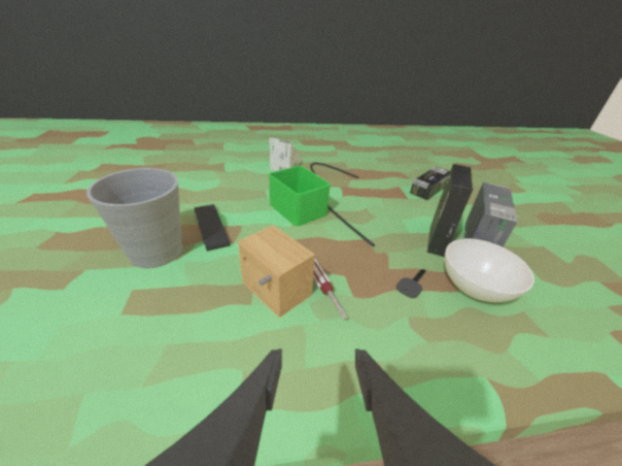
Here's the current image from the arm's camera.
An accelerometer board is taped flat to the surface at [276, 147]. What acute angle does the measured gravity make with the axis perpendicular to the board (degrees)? Around 90 degrees
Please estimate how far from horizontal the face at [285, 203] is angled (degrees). Around 90 degrees
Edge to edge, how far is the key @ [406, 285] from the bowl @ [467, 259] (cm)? Around 2.5 cm
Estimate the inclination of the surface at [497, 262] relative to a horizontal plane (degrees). Around 58 degrees
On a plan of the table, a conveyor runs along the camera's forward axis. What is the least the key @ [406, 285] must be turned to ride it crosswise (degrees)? Around 49 degrees
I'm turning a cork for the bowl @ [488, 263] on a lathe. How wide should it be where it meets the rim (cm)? Around 8.7 cm
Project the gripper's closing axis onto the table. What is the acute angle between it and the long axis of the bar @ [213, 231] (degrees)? Around 64 degrees
